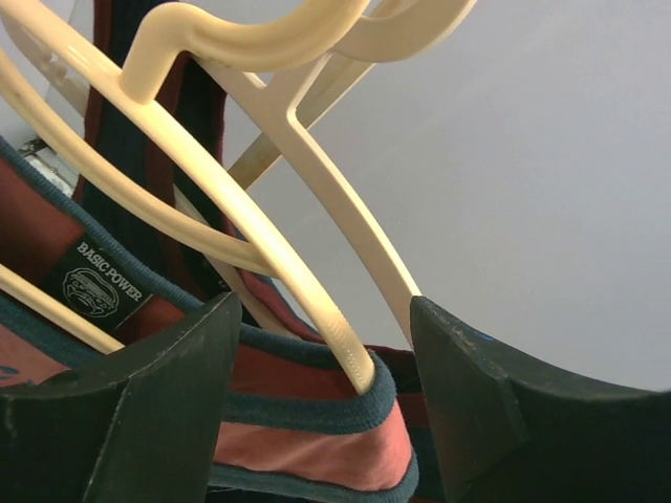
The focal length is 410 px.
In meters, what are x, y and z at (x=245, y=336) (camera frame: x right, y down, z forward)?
(-0.034, 0.034, 0.173)

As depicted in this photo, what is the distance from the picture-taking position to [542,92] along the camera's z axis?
395mm

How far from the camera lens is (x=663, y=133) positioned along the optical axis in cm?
38.3

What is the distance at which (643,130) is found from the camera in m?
0.386

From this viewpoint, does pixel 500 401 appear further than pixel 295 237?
No

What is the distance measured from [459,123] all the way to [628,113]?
0.500 ft

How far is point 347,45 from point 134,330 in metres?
0.154

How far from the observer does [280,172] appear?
54.1cm

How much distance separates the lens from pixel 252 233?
0.122m

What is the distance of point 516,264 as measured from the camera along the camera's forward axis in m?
0.510

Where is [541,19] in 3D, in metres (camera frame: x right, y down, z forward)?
(0.191, -0.210, 0.362)

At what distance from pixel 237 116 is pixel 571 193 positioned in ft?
1.307

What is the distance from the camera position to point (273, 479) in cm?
18.8

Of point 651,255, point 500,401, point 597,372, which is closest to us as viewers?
point 500,401

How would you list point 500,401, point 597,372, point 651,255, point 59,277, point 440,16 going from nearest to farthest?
point 500,401 → point 440,16 → point 59,277 → point 651,255 → point 597,372

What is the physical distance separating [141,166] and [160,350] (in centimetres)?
20.2

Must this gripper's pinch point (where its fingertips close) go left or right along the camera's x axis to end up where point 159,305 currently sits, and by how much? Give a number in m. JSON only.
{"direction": "left", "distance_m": 0.072}

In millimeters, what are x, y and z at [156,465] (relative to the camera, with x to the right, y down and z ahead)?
(-33, 41, 80)

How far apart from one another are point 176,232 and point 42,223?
0.249 feet

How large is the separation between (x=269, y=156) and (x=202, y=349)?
0.869ft

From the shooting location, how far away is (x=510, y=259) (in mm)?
509

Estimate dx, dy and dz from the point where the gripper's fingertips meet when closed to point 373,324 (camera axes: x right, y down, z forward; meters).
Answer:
(0.074, 0.090, 0.496)

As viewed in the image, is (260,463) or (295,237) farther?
(295,237)

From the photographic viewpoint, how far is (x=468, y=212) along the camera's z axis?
491 mm

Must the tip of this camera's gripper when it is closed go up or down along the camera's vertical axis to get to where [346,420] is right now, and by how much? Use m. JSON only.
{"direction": "down", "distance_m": 0.043}

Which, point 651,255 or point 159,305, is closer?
point 159,305

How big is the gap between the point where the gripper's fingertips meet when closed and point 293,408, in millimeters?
44
